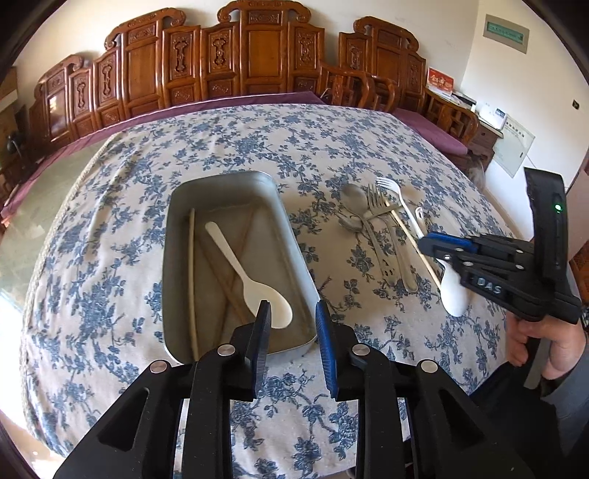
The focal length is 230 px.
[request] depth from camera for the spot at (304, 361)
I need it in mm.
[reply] 185
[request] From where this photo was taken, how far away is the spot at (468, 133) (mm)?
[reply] 935
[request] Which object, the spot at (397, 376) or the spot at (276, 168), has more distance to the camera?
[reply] spot at (276, 168)
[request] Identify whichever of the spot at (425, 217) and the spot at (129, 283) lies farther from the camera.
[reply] spot at (425, 217)
